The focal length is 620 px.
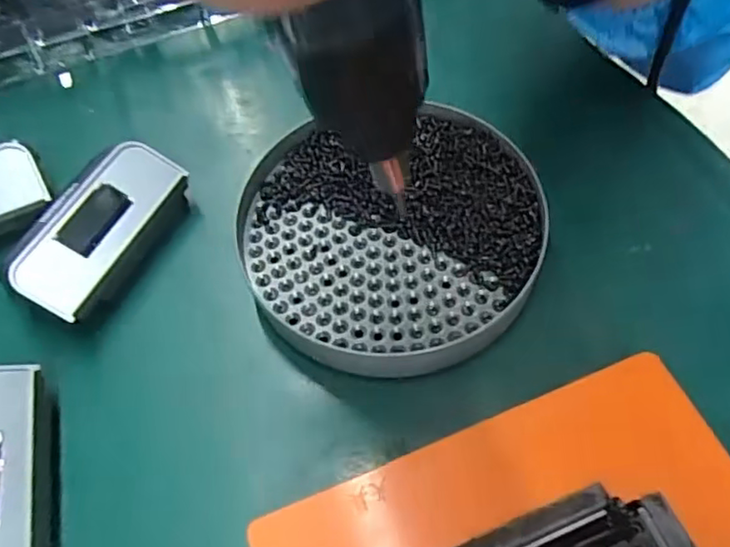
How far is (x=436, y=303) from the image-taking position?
0.726 ft

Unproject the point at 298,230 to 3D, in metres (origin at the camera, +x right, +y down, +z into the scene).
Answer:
(-0.026, -0.017, 0.242)

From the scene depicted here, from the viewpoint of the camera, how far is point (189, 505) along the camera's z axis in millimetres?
222

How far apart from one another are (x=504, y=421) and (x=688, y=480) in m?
0.053

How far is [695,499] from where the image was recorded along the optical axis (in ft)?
0.575

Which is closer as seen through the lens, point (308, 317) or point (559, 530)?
point (559, 530)

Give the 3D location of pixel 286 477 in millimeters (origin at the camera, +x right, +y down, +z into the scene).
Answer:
(-29, 77, 233)

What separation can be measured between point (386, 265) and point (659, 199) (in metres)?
0.115

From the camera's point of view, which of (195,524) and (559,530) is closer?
(559,530)

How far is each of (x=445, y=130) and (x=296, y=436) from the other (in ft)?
0.448

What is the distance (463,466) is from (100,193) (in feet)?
0.554

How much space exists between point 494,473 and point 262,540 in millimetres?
70

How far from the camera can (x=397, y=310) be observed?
0.221 m

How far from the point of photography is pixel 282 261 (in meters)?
0.235

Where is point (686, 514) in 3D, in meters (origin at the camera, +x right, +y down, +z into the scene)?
(0.090, 0.067, 0.174)

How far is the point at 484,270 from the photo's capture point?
226 millimetres

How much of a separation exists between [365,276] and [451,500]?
0.085 metres

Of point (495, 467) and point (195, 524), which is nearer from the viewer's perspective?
point (495, 467)

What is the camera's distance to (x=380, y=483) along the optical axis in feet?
0.604

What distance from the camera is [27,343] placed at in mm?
233

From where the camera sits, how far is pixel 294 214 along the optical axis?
0.802 feet
